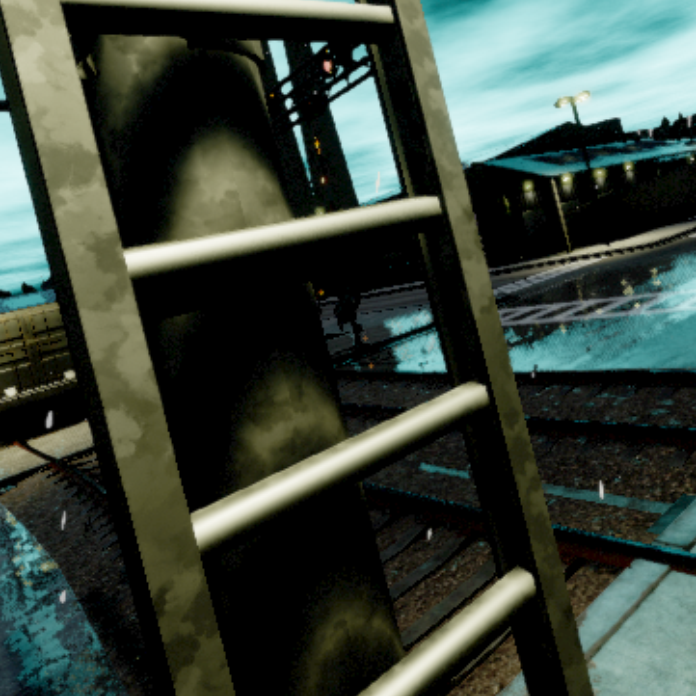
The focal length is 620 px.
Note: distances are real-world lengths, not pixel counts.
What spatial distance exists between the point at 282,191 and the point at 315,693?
119 centimetres

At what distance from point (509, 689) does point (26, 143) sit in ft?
14.4

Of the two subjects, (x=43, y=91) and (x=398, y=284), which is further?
(x=398, y=284)

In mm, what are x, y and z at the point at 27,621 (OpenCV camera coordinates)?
(-3673, 3117, 8785)

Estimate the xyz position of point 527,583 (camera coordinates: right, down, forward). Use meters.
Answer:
(0.44, 0.55, 1.55)

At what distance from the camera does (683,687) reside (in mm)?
3809

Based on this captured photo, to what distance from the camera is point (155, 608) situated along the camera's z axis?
1.09 metres

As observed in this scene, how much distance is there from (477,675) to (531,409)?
5.99 m

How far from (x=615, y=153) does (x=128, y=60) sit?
53.8 metres

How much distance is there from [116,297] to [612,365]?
39.7 ft

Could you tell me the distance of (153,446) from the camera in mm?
1083

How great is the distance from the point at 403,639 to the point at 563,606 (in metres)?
4.27

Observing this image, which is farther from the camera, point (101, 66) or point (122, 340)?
point (101, 66)

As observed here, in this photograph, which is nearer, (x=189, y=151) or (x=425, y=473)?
(x=189, y=151)

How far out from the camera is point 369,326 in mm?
28283

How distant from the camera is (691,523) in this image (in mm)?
5296

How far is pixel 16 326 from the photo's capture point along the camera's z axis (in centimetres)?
2283

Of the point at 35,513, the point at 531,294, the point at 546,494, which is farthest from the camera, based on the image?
the point at 531,294

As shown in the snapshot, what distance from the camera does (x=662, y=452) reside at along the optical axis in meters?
7.06

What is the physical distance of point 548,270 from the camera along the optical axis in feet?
113

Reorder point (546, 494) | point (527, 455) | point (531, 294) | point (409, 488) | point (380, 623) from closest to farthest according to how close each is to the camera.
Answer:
1. point (527, 455)
2. point (380, 623)
3. point (546, 494)
4. point (409, 488)
5. point (531, 294)

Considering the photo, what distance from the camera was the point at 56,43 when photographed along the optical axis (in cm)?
100

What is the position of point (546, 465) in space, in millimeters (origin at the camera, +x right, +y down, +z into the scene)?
(2599, 1480, 8013)
